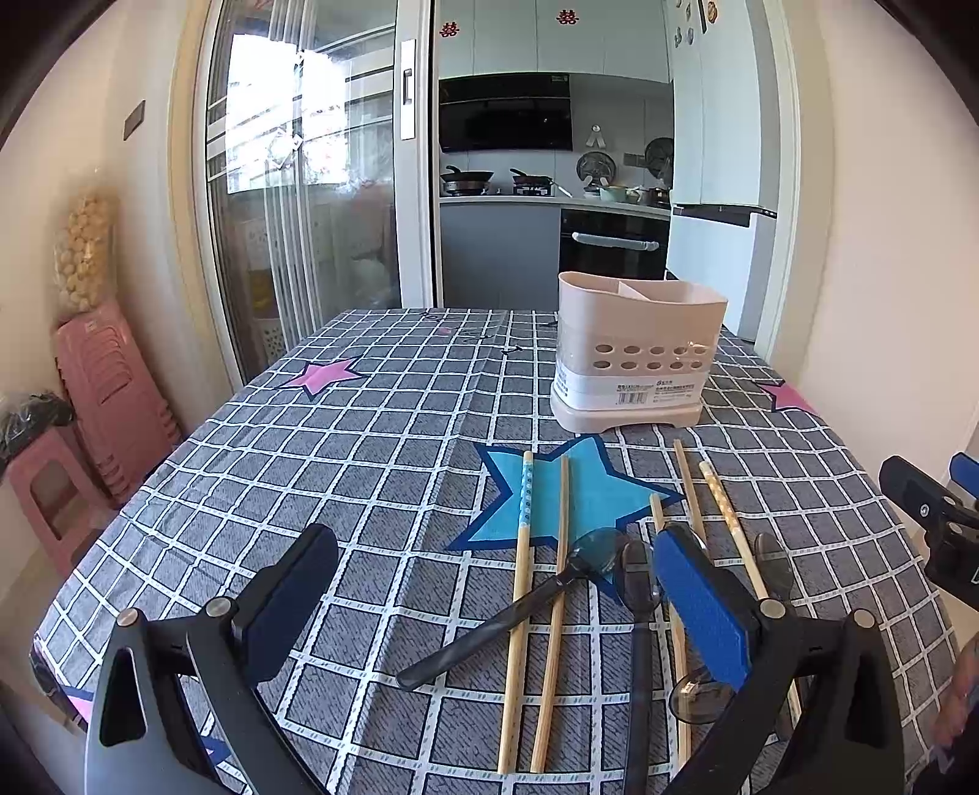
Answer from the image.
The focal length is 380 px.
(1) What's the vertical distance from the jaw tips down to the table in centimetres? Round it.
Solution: 9 cm
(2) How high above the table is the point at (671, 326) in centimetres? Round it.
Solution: 10 cm
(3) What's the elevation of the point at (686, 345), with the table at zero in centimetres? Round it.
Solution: 8 cm
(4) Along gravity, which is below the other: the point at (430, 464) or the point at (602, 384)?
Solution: The point at (430, 464)
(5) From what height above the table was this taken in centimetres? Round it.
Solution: 19 cm
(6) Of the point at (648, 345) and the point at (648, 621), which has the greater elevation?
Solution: The point at (648, 345)
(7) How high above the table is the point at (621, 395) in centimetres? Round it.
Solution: 4 cm
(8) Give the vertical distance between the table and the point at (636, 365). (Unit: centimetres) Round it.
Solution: 7 cm
